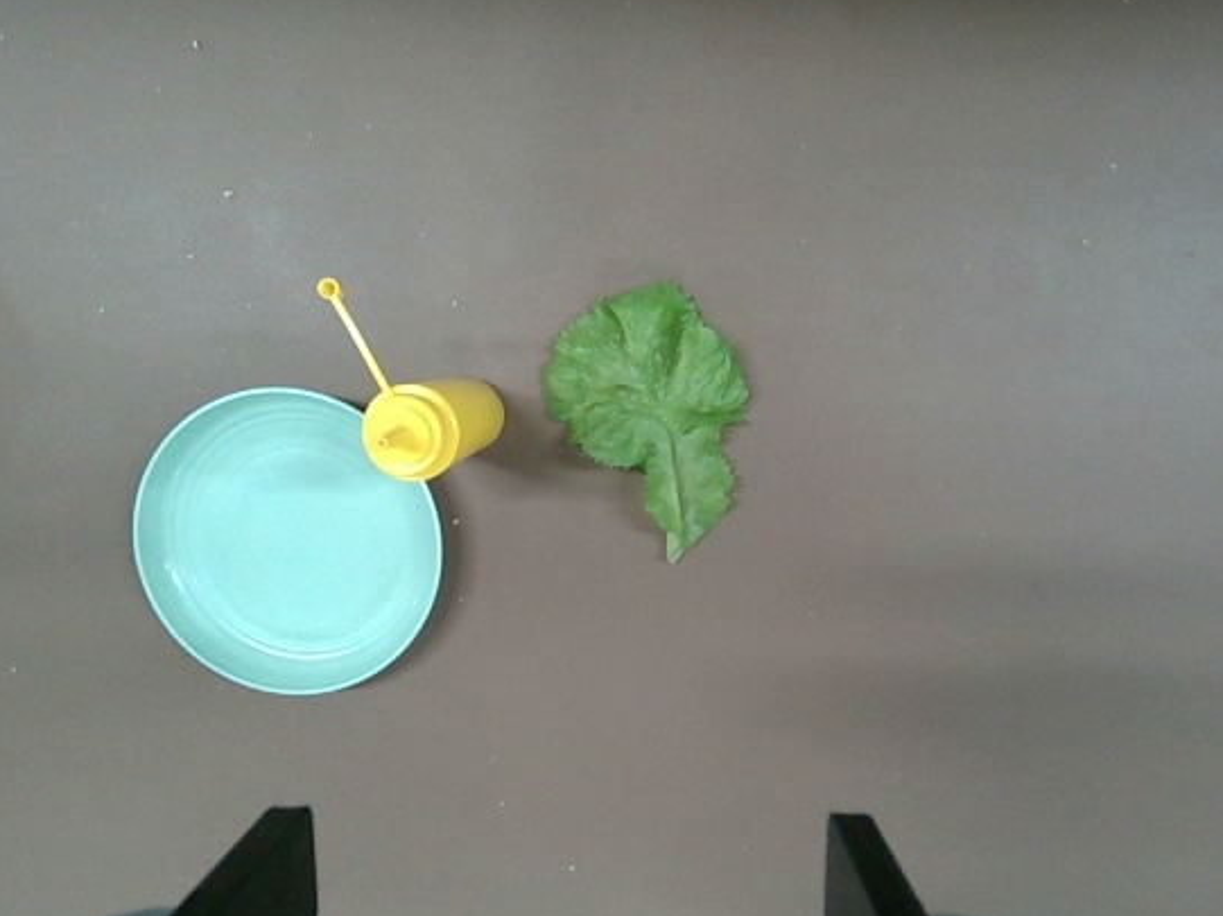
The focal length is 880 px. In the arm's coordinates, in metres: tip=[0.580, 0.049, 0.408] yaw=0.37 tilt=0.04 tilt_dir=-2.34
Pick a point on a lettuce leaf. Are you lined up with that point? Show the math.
Lettuce leaf: at (652, 403)
Going straight down, the gripper lands at: (636, 523)
Offset right in the picture: about 0.011 m
Offset up in the picture: about 0.077 m
Picture right, in the arm's axes = (cos(yaw), sin(yaw)) = (cos(0.37), sin(0.37)) = (0.932, 0.362)
Picture up, in the arm's axes = (-sin(yaw), cos(yaw)) = (-0.362, 0.932)
Move = offset right * picture right + offset up * picture up = 0.011 * (0.932, 0.362) + 0.077 * (-0.362, 0.932) = (-0.018, 0.076) m
Goal = tip + move = (0.580, 0.049) + (-0.018, 0.076) = (0.562, 0.125) m
Distance to move = sqrt((-0.018)^2 + 0.076^2) = 0.078 m
Lined up (within 0.02 m)? 0.078 >= 0.02, so no
